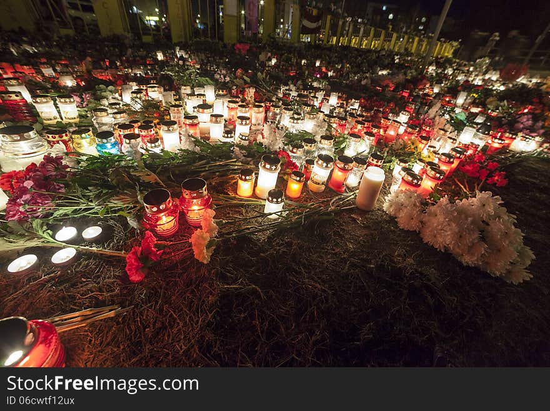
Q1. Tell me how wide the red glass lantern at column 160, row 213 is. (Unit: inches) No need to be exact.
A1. Best guess: 3 in.

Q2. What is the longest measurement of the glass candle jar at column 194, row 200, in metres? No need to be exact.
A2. Somewhere around 0.12 m.

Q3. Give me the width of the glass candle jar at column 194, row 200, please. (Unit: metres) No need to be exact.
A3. 0.08 m

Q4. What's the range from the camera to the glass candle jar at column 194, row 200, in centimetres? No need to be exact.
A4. Around 70 cm.

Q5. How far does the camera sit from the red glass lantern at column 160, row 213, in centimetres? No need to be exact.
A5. Close to 64 cm.

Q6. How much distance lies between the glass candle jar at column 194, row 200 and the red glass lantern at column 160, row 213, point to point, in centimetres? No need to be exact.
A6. I get 9 cm.

